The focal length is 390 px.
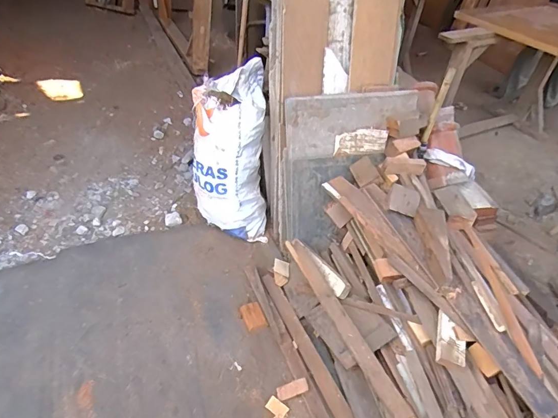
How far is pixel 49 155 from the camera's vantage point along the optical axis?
2.327 meters

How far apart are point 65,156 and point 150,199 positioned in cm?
64.9

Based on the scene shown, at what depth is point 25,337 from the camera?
145.7 centimetres

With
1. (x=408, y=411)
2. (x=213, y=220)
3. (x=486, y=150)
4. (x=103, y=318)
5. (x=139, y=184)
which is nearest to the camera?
(x=408, y=411)

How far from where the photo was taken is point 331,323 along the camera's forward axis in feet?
4.645

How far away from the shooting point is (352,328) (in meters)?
1.348

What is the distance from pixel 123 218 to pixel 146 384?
0.938 metres

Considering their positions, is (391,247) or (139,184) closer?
(391,247)

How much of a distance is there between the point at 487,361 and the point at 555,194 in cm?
155.3

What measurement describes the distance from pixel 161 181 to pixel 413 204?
1.442 metres

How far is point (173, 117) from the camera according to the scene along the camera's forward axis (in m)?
2.750

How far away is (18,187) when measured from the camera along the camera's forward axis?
2.018m

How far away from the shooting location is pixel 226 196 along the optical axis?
1.795m

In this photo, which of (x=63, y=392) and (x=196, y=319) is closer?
(x=63, y=392)

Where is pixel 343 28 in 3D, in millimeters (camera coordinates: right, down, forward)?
(262, -744, 1650)

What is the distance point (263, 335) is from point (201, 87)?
43.23 inches

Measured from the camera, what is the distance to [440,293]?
1.259 m

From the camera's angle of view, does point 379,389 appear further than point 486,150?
No

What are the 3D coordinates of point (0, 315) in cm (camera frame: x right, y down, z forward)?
(-112.8, 43.4, 152.3)

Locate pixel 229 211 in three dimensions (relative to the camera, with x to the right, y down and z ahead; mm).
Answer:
(-234, 10, 1830)

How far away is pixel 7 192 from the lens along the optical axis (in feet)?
6.593

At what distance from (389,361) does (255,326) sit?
527mm

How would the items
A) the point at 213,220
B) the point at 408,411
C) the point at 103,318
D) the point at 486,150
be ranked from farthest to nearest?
1. the point at 486,150
2. the point at 213,220
3. the point at 103,318
4. the point at 408,411
